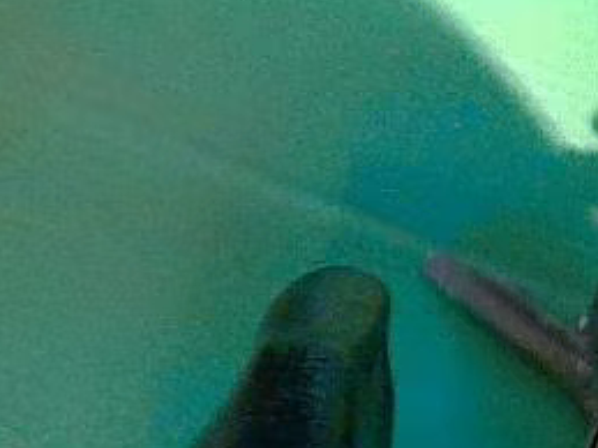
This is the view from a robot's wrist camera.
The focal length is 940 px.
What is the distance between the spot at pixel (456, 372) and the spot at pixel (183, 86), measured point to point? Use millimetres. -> 60
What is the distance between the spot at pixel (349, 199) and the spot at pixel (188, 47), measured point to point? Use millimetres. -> 36
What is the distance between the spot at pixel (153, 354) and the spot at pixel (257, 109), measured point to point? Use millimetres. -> 38
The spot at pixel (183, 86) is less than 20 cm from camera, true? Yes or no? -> yes
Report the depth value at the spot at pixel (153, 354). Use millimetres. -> 138
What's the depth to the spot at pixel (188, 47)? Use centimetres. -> 14.7
